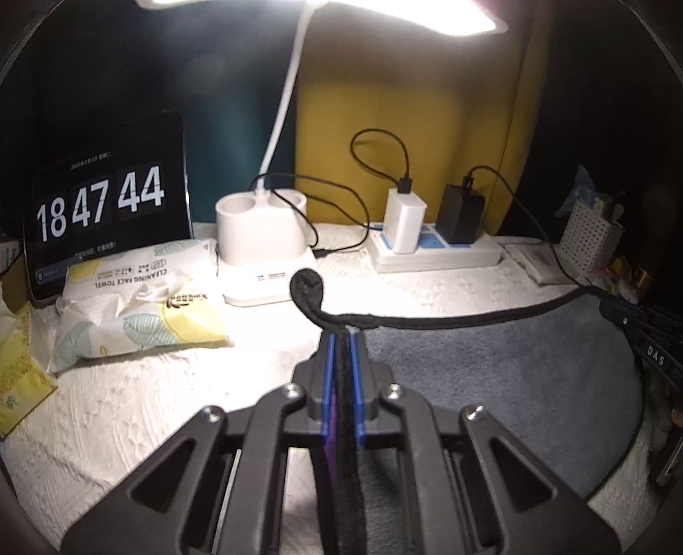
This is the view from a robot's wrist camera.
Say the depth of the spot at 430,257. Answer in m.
0.286 m

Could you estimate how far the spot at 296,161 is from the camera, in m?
0.285 m

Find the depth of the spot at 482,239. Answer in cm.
32.5 cm

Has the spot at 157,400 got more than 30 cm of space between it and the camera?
no

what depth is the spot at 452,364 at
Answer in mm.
130 mm

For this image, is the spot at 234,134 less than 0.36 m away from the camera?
yes

